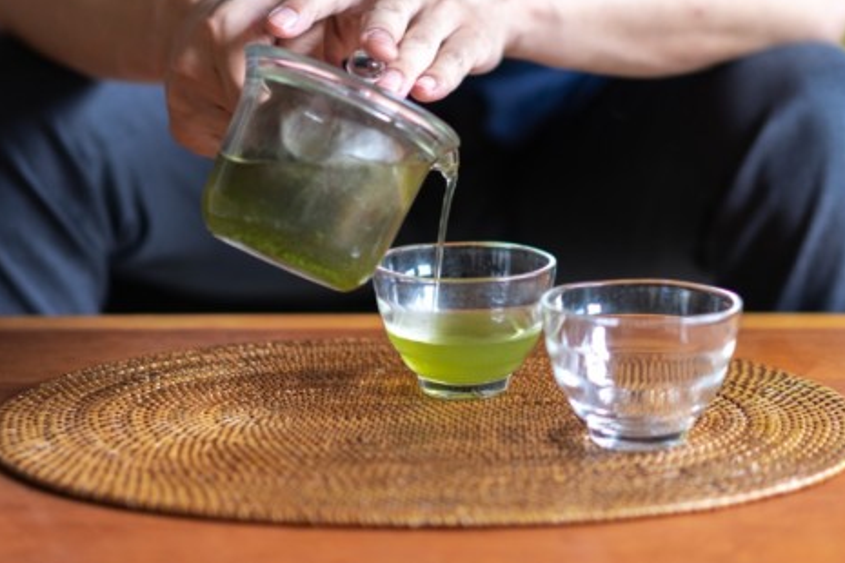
Planning a pinch grasp on the small glass cup near [640, 356]: how wide is it?
1: 0.68 metres
2: 0.34 metres
3: 0.08 metres
4: 0.17 metres
3
Determine the distance from the round placemat near [400, 440] to the small glass cup near [640, 356].
1: 0.23 metres
2: 0.11 metres
2
Along the viewing direction, how far away is the round placemat near [400, 440]?
1: 0.63 metres
2: 1.15 metres
2
